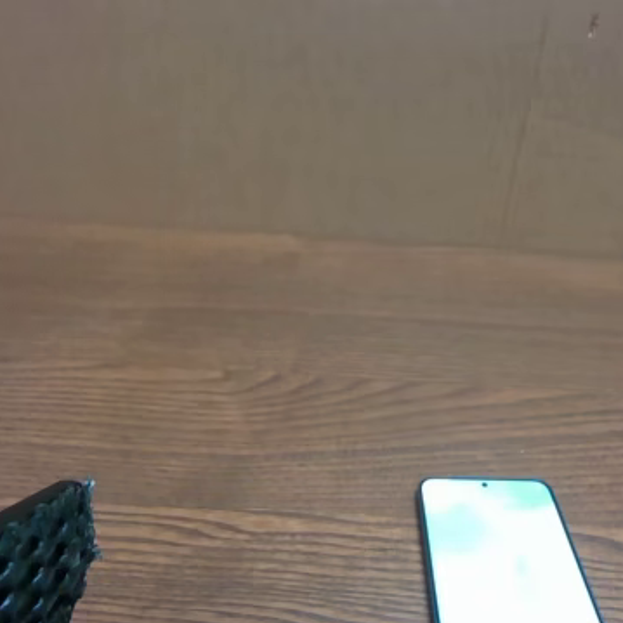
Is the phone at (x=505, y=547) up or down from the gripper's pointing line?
To aim directly at the phone at (x=505, y=547), the end effector must shift, in its own frame, down.
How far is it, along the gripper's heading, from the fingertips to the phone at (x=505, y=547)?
The forward distance from the fingertips along the tool axis to the phone at (x=505, y=547) is 13.4 cm.
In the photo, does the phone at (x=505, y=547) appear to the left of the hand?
No.
